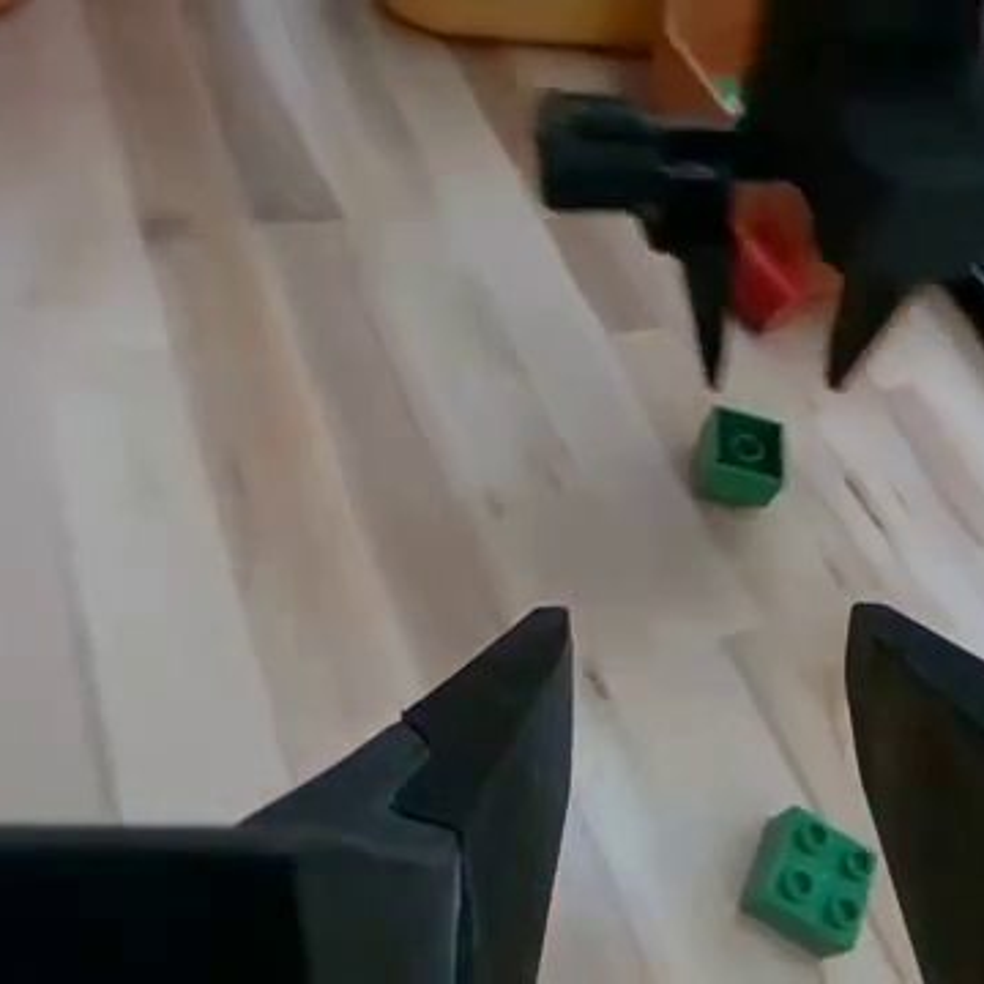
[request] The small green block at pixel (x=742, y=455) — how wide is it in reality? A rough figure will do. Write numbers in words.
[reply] Four centimetres.
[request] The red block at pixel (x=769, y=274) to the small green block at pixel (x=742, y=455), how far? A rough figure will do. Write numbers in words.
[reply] Eleven centimetres.
